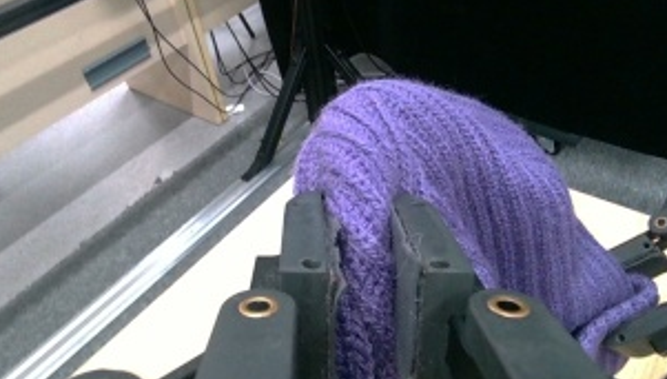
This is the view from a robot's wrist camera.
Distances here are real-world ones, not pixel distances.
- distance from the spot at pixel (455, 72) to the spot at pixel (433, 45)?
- 0.105 m
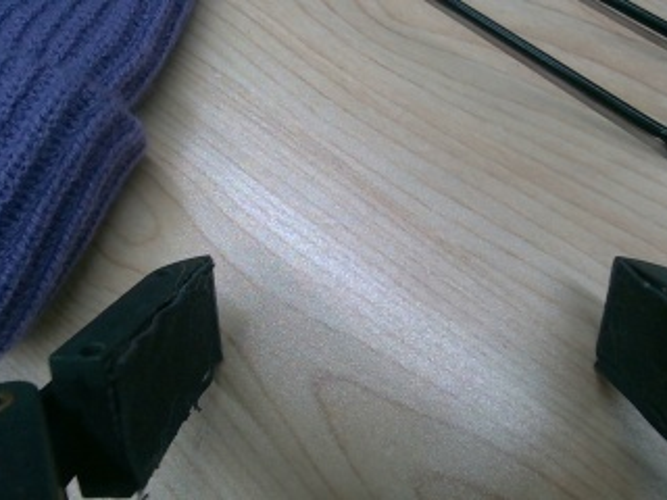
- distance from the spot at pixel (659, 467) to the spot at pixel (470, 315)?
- 0.047 m
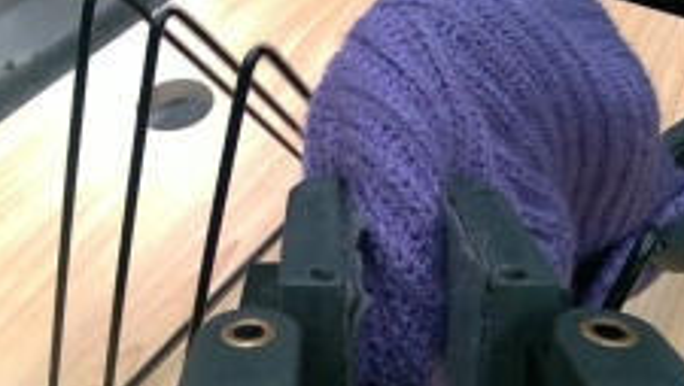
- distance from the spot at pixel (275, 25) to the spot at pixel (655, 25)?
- 0.257 m
